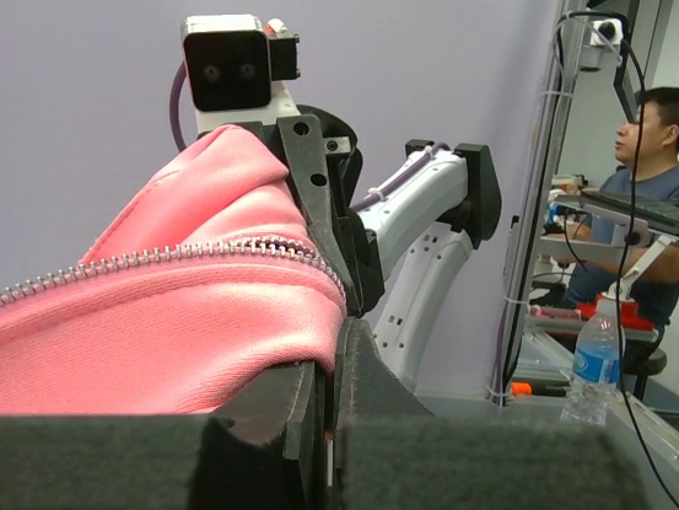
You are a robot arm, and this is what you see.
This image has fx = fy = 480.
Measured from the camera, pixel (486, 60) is 74 centimetres away.
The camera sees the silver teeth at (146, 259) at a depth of 12 centimetres.
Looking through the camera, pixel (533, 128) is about 75 centimetres away.
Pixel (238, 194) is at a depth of 18 centimetres.
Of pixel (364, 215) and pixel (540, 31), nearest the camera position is pixel (364, 215).
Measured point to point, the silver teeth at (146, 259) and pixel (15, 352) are 3 centimetres apart.
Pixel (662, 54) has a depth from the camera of 291 centimetres.
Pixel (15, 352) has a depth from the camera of 11 centimetres.
